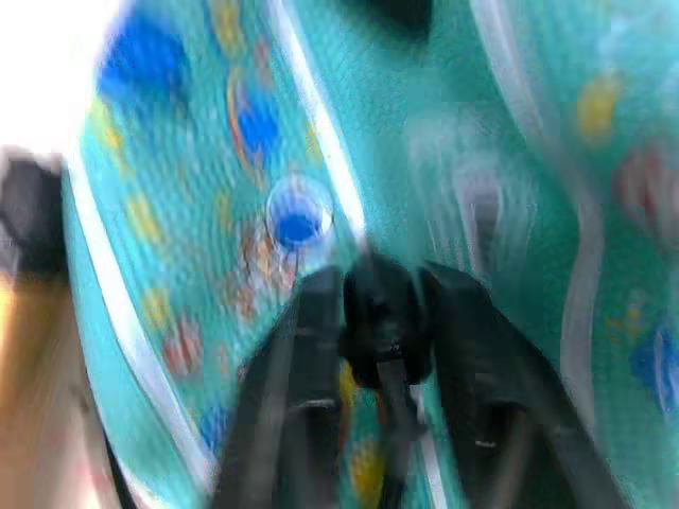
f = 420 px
Please report the distance between the lens and pixel <310, 98>.
Answer:
9.9 cm.
Depth estimate for pixel <192, 351>, please.
Answer:
10.1 cm.
What's the camera depth reading for pixel <371, 282>?
Answer:
9.4 cm.
